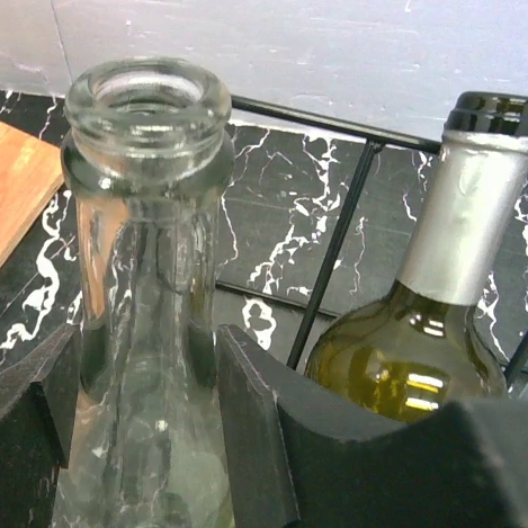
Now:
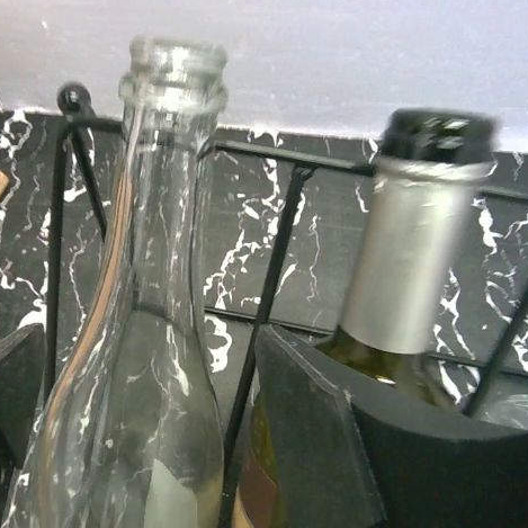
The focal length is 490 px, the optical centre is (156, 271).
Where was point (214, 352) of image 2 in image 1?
[258, 336]
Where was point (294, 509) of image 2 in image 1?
on the gripper
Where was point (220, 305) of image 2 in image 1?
[267, 291]
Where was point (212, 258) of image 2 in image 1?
[261, 248]
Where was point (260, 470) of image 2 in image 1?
hidden
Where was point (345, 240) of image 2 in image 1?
[389, 242]
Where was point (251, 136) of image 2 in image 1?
[306, 140]
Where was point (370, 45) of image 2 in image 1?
[429, 60]
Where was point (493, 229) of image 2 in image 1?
out of view
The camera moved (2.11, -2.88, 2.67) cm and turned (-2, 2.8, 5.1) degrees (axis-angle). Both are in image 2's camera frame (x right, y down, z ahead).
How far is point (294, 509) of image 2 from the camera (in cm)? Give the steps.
Same point in image 1: it moves with the camera, so can't triangulate
Depth ≈ 11.3 cm
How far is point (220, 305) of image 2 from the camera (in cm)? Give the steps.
Same point in image 1: (267, 291)
Lens distortion: small
Corrected for the turn = (267, 291) rotated by (2, -2.8, -5.1) degrees = (243, 265)
Shift in y = 265 − 305 = -40 px
Pixels from centre = 265 − 271 = -6 px
Depth = (focal length × move down − pixels from centre × move ahead) ÷ shift = (490 × (-2.88) − (-6) × 2.67) ÷ (-40) = (-1411.2 − (-16.02)) ÷ (-40) = -1395.18 ÷ (-40) = 34.9 cm
